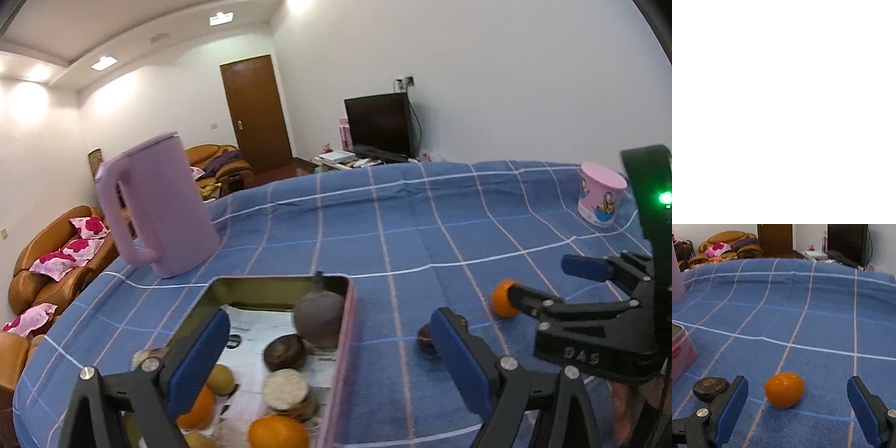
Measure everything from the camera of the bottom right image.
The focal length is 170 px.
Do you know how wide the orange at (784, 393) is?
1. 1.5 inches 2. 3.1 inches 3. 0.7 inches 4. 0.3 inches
1

